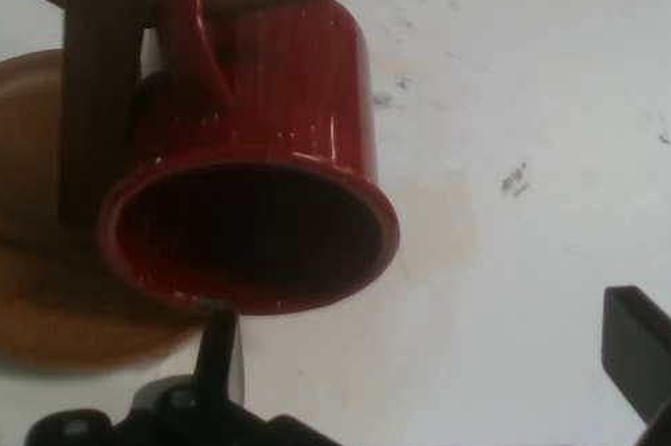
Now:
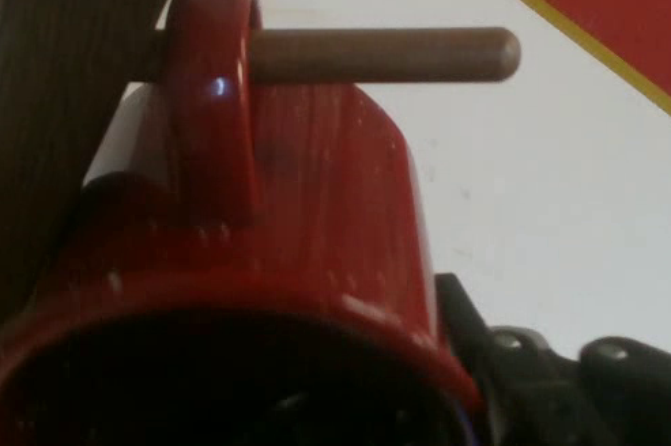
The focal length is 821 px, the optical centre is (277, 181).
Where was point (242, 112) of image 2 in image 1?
[204, 44]
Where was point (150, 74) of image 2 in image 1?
[152, 24]
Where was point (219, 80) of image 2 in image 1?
[188, 25]
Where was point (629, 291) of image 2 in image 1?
[605, 59]
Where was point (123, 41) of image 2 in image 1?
[133, 12]
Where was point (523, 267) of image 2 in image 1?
[507, 57]
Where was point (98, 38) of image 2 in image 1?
[119, 13]
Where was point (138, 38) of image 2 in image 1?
[140, 8]
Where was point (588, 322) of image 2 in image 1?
[565, 92]
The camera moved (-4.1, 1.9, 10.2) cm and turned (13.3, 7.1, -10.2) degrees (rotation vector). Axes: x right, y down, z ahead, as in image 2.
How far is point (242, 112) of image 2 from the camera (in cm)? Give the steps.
In image 1: (204, 44)
Lens distortion: small
Corrected for the turn = (204, 44) rotated by (-13.3, -7.1, 10.2) degrees = (110, 215)
Parallax in x = 110 - 242 = -132 px
Pixels from centre = 110 - 277 = -167 px
Depth = (focal length · move right - pixels from centre · move ahead) / parallax = (821 · (-4.1) - (-167) · 10.2) / (-132) = (-3366.1 - (-1703.4)) / (-132) = -1662.7 / (-132) = 12.6 cm
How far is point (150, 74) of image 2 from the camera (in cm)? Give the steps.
In image 1: (152, 24)
Lens distortion: small
Corrected for the turn = (152, 24) rotated by (-13.3, -7.1, 10.2) degrees = (62, 185)
Parallax in y = 185 - 74 = 111 px
Pixels from centre = 185 - 181 = 4 px
Depth = (focal length · move down - pixels from centre · move ahead) / parallax = (821 · 1.9 - 4 · 10.2) / 111 = (1559.9 - 40.8) / 111 = 1519.1 / 111 = 13.7 cm
